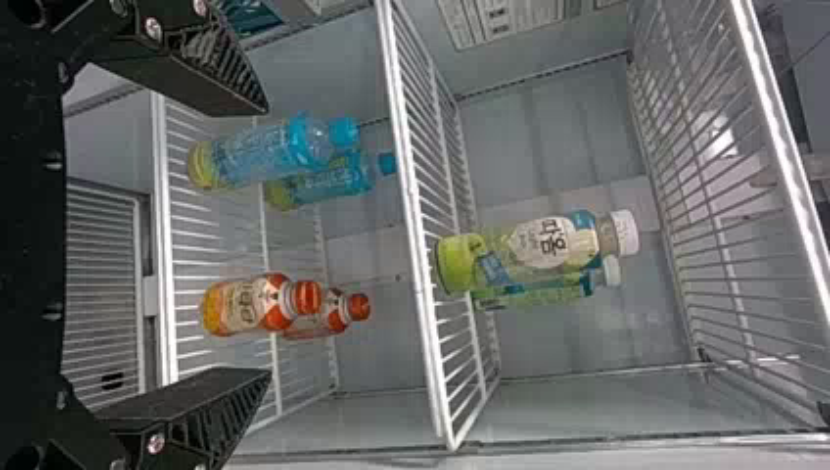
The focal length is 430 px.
how big is the bottle located at (543, 249) lengthwise
1) 21 mm
2) 176 mm
3) 43 mm
4) 87 mm
-> 2
How far away from the viewer does the bottle located at (543, 249) sit?
1) 372 mm
2) 792 mm
3) 174 mm
-> 1
Grasp planning: width of the bottle located at (543, 249)?
1) 53 mm
2) 259 mm
3) 153 mm
4) 90 mm
-> 1
